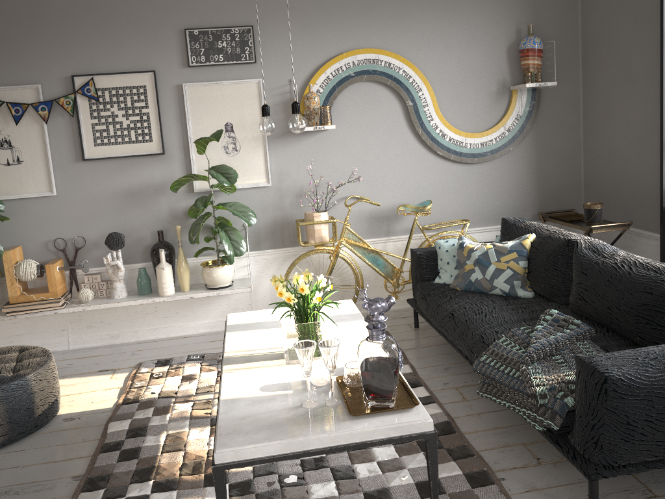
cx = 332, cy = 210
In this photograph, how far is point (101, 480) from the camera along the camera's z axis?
253cm

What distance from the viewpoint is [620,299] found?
2.59 metres

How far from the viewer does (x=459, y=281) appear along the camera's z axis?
3.67 m

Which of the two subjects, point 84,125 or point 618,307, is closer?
point 618,307

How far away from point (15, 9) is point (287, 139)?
2086mm

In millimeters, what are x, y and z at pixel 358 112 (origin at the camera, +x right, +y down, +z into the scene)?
(199, -754, 4448)

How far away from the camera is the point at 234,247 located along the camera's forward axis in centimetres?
410

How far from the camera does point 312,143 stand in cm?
442

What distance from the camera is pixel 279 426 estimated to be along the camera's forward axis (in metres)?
1.91

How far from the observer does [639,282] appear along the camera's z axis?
254 cm

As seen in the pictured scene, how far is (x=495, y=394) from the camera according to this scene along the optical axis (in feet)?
8.33

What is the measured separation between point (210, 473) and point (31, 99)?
2.94m

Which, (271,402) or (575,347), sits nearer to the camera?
(271,402)

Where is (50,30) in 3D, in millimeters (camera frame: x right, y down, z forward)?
(-1982, -1267, 4046)

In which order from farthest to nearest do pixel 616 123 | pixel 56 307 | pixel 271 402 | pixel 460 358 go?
1. pixel 616 123
2. pixel 56 307
3. pixel 460 358
4. pixel 271 402

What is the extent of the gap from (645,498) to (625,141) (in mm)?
2764

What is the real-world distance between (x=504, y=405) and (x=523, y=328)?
1.48ft

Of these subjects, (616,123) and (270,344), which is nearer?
(270,344)

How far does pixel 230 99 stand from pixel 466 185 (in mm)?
1986

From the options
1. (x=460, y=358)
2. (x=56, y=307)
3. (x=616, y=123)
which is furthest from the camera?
(x=616, y=123)

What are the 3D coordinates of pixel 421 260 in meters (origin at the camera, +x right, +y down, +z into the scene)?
(0.62, 0.35, 4.00)

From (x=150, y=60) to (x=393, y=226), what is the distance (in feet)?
7.28

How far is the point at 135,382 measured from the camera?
356cm
